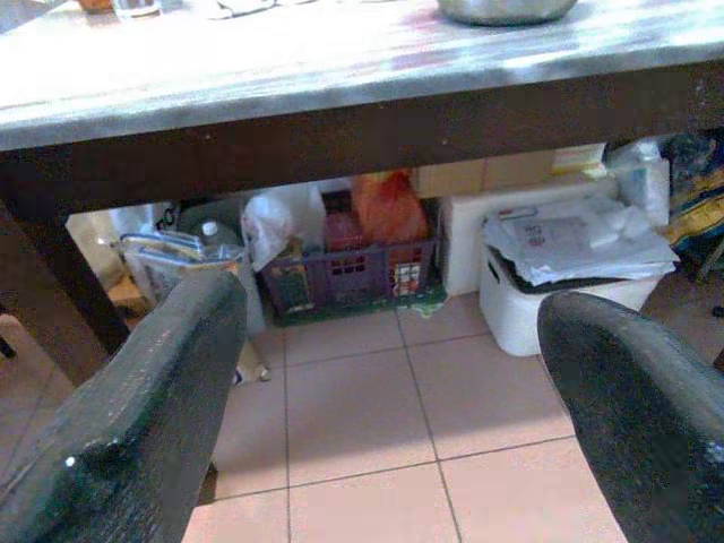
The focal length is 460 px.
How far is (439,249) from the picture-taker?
3.581ft

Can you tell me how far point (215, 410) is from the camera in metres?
0.083

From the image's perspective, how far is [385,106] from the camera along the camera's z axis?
372 millimetres

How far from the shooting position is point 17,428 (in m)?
0.918

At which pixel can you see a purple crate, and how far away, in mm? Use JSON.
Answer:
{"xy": [345, 272], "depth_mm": 1036}

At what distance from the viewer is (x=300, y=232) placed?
1.037 m

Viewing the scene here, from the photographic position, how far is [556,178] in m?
0.994

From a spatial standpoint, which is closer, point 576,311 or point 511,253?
point 576,311

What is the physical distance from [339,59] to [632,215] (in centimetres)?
75.2

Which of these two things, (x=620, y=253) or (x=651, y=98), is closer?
(x=651, y=98)

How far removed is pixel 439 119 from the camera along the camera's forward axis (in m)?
0.390

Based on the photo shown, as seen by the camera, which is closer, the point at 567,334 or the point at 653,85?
the point at 567,334

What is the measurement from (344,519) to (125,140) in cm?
69.7

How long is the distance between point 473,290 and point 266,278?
49.6 cm

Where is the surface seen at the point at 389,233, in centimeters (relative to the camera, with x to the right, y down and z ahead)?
(4.6, -8.1, 100.7)

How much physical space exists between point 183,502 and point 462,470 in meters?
0.850

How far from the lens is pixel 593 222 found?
894 mm

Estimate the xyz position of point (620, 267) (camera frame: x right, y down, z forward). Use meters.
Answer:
(0.458, -0.005, 0.831)
